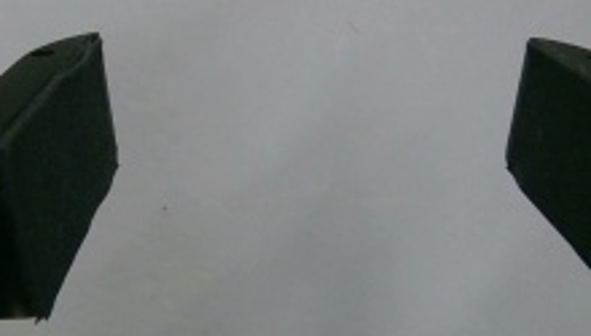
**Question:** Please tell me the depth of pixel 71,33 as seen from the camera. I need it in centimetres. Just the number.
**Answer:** 19.3

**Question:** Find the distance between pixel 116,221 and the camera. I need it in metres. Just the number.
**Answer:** 0.167

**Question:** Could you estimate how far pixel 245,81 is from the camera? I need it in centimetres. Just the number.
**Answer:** 19.0

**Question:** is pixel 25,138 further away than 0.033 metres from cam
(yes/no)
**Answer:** Yes

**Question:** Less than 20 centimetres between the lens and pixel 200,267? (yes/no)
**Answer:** Yes

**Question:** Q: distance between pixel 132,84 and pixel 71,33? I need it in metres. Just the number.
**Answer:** 0.031

